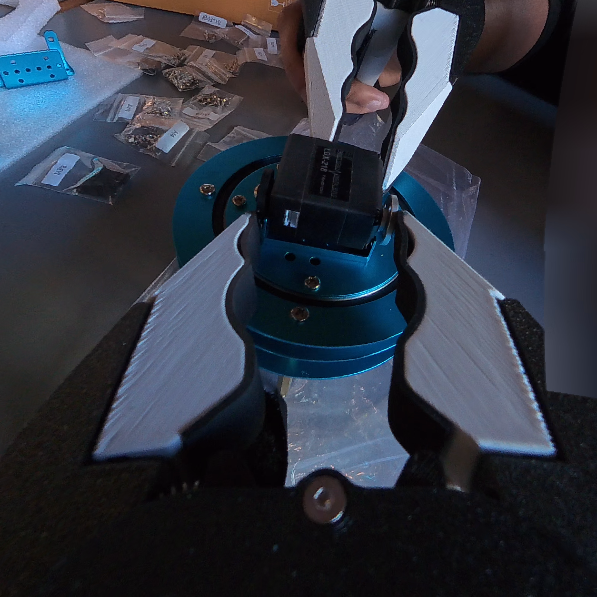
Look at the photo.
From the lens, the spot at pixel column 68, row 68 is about 0.32 meters away.
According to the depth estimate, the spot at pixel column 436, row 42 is 0.17 meters from the camera.
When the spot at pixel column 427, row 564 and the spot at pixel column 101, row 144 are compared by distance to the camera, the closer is the spot at pixel column 427, row 564.
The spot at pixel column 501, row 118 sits 0.38 meters from the camera.
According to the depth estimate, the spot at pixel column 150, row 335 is 0.09 meters from the camera.
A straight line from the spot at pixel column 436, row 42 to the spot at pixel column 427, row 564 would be 0.21 meters long.
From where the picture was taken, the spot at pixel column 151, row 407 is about 0.07 meters away.
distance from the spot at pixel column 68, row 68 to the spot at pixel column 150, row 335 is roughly 0.35 meters
